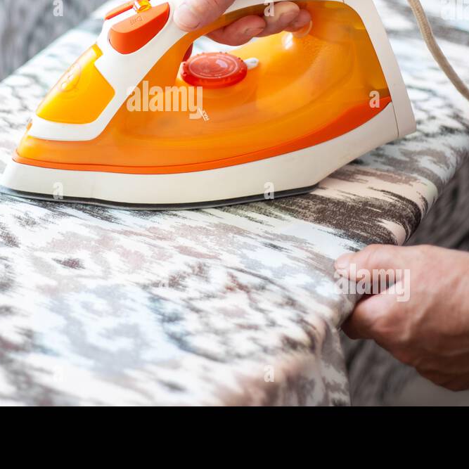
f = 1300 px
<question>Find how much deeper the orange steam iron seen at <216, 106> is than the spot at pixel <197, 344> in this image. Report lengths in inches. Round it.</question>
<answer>Approx. 4 inches</answer>
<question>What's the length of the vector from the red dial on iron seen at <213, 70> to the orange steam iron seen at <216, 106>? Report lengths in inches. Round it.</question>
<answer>Approx. 1 inch</answer>
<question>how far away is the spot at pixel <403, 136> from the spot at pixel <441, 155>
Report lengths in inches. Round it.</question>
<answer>Approx. 1 inch</answer>
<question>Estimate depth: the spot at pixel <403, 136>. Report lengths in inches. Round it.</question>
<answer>Approx. 35 inches</answer>
